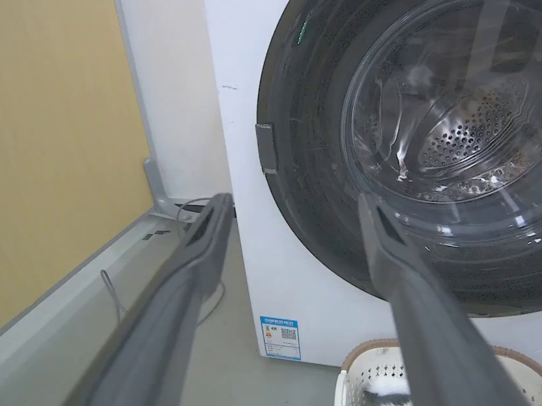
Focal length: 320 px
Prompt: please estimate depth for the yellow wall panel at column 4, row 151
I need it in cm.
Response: Its depth is about 69.7 centimetres.

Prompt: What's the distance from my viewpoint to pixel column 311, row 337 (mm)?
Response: Approximately 574 millimetres.

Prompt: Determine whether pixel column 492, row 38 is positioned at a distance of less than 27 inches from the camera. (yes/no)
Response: yes

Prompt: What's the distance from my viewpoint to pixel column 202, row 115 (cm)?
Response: Maybe 102.8 centimetres.

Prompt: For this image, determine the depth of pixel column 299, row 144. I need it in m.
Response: It's 0.382 metres away.

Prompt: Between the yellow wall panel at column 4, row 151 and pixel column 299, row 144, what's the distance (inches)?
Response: Around 26.4 inches, point to point.

